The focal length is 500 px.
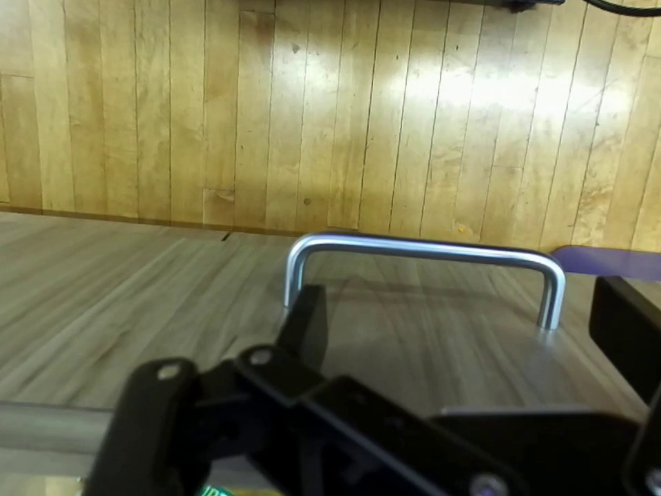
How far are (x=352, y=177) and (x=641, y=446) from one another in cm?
85.6

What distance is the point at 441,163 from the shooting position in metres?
0.897

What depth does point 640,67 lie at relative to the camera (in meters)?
0.836

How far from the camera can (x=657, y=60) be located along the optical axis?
83.3 centimetres

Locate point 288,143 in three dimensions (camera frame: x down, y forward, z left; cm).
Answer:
(-18.7, 90.5, 7.4)

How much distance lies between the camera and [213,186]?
3.065 feet

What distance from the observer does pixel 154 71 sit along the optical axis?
88.7 centimetres

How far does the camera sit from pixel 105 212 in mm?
958

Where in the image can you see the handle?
(427,246)

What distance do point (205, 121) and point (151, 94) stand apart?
0.102 metres

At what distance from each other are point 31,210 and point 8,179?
65 millimetres

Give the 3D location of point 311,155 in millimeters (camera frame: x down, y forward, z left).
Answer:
(-167, 909, 33)

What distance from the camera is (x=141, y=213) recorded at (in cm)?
95.5

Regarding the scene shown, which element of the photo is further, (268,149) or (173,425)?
(268,149)

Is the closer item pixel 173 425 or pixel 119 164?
pixel 173 425

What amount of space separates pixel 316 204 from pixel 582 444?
2.821 feet

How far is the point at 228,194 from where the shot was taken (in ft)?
3.076

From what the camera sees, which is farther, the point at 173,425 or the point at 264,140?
the point at 264,140
